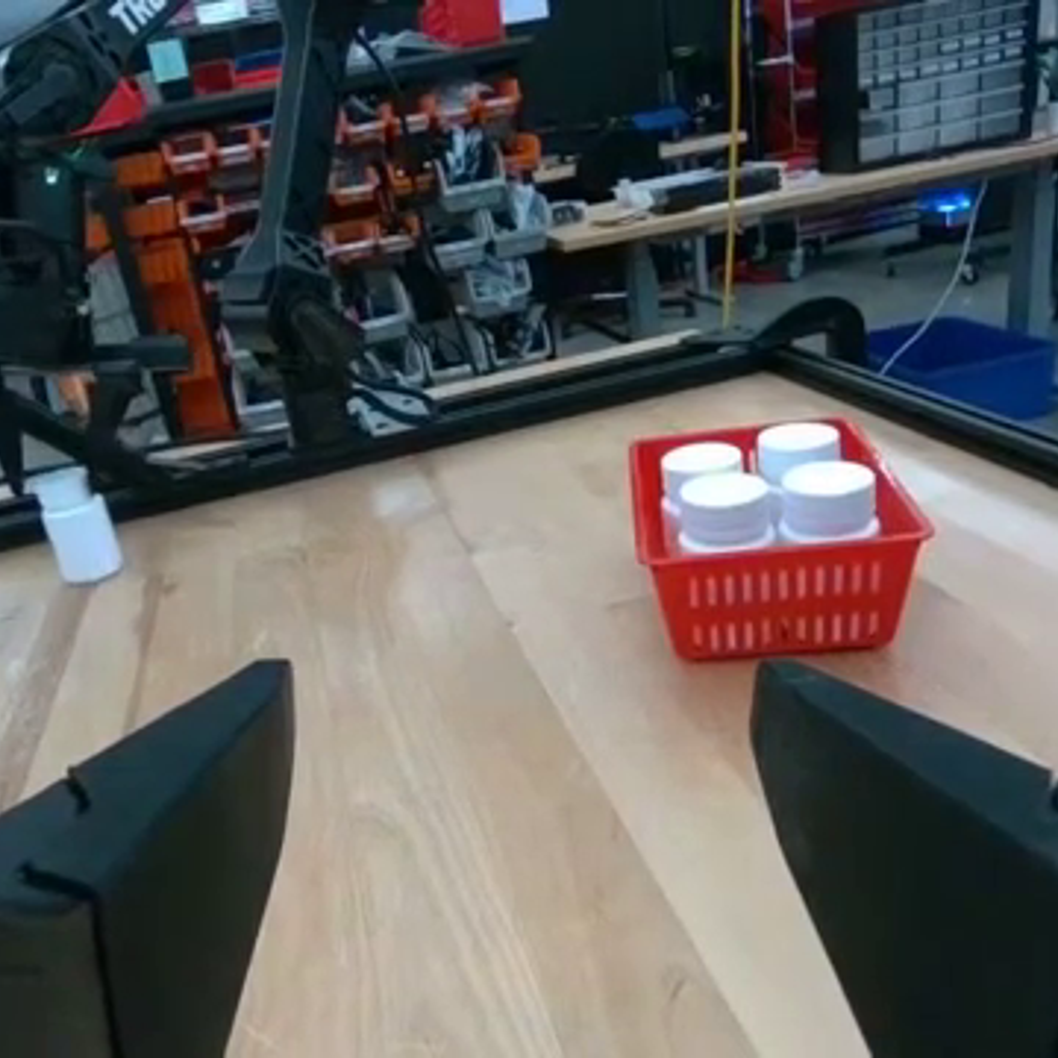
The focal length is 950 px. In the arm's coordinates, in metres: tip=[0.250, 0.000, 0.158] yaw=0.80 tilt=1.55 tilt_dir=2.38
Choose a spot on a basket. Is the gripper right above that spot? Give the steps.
Basket: pixel (786, 601)
Spot straight below the gripper: below the image
Offset right in the image ≈ 0.112 m
Offset up in the image ≈ 0.261 m
Image right, in the arm's axes = (cos(yaw), sin(yaw)) = (cos(0.80), sin(0.80)) = (0.697, 0.717)
Image up, in the arm's axes = (-sin(yaw), cos(yaw)) = (-0.717, 0.697)
Move = offset right * image right + offset up * image up = 0.112 * (0.697, 0.717) + 0.261 * (-0.717, 0.697) = (-0.109, 0.262) m
New position = tip + move = (0.250, 0.000) + (-0.109, 0.262) = (0.141, 0.262) m
Length of the move = sqrt((-0.109)^2 + 0.262^2) = 0.284 m
Lined up (within 0.02 m)? 0.284 >= 0.02, so no
